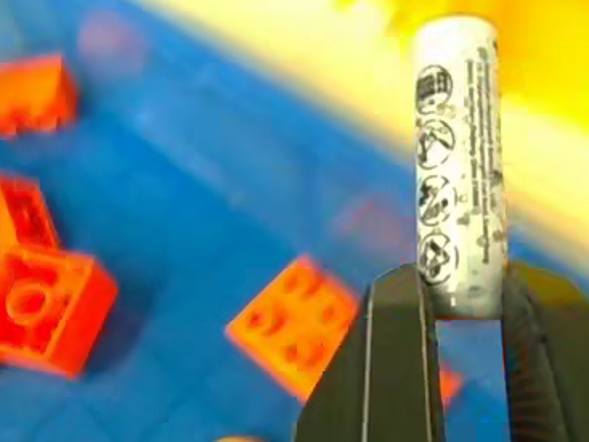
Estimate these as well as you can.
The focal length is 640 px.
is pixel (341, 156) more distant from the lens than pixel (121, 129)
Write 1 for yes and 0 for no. 0
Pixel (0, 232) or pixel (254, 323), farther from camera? Pixel (0, 232)
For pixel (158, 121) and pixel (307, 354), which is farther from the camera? Pixel (158, 121)
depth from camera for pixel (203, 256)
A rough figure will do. 20 cm
